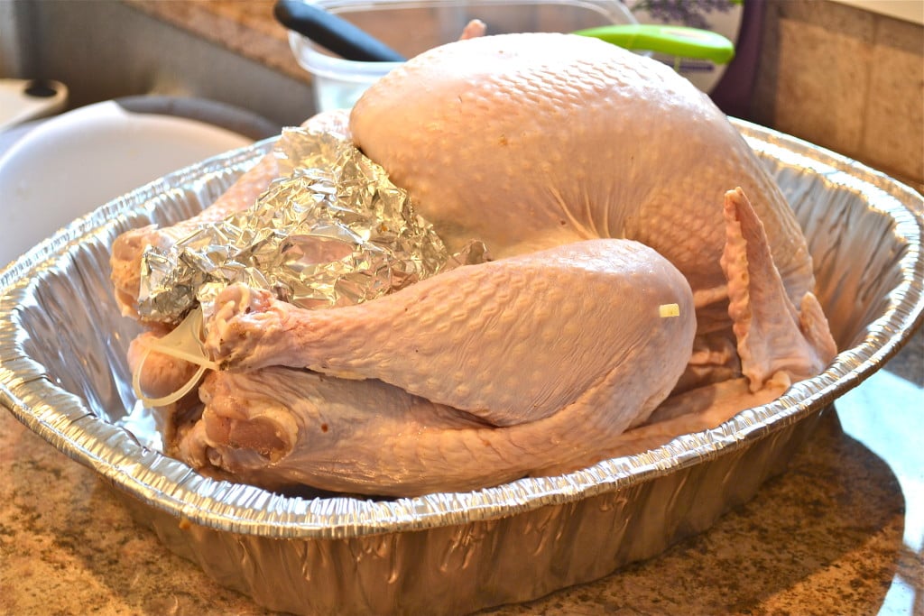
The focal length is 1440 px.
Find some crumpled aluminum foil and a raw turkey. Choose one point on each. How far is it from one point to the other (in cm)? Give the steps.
Crumpled aluminum foil: pixel (305, 236), depth ≈ 76.2 cm
Raw turkey: pixel (529, 322), depth ≈ 73.8 cm
Offset across the image ≈ 12.6 cm
Depth offset = 76.2 - 73.8 = 2.4 cm
Distance = sqrt(offset across the image^2 + depth offset^2) = sqrt(12.6^2 + 2.4^2) = 12.8 cm
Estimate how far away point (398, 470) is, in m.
0.750
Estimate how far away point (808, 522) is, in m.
0.791
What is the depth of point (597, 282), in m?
0.747
